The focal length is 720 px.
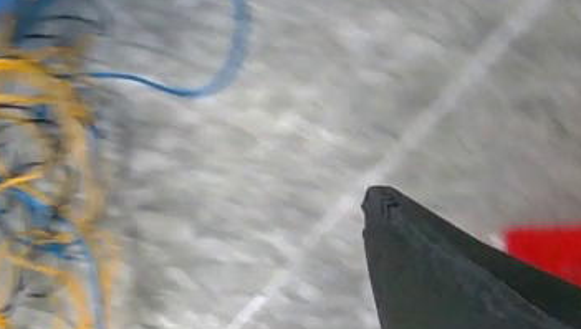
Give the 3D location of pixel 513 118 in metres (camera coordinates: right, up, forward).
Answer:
(0.083, 0.018, 0.283)

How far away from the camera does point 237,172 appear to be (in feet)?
0.99

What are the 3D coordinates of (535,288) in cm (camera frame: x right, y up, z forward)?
(3.0, -1.5, 9.5)

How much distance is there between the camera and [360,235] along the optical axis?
0.959 ft

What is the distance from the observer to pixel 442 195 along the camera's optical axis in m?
0.29

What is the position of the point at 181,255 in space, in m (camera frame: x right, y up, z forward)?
(-0.047, -0.039, 0.307)

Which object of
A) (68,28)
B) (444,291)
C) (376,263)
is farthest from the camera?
(68,28)

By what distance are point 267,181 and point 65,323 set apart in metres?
0.11

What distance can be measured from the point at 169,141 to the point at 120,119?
0.086 ft

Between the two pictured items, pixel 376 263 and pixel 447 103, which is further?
pixel 447 103

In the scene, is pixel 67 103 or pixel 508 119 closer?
pixel 508 119

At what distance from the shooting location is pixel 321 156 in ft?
0.97

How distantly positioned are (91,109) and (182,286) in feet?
0.29

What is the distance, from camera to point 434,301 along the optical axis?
11.1cm

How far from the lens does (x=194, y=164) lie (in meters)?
0.31

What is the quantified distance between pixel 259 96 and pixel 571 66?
0.12 metres

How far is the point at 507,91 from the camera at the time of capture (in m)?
0.28

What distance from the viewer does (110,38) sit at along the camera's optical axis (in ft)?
1.04

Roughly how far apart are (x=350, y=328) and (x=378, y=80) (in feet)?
0.32

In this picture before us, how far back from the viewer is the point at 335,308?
29.3cm

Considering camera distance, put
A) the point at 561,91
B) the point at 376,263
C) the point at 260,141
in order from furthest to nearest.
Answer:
the point at 260,141 → the point at 561,91 → the point at 376,263

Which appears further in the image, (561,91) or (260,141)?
(260,141)

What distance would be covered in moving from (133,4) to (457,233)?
236 mm
